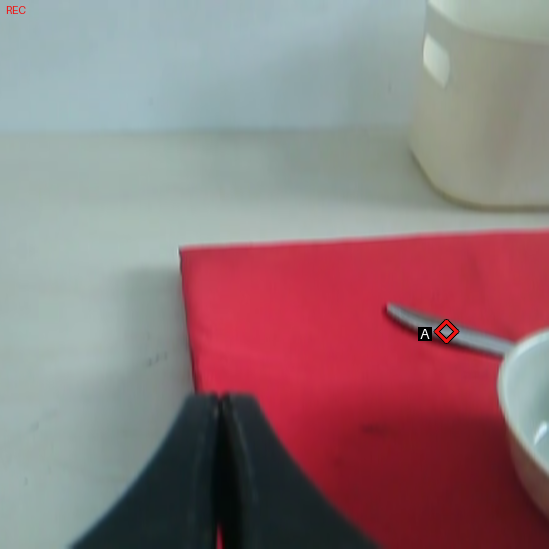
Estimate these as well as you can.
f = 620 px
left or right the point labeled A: Right.
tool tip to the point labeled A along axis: 23.0 cm.
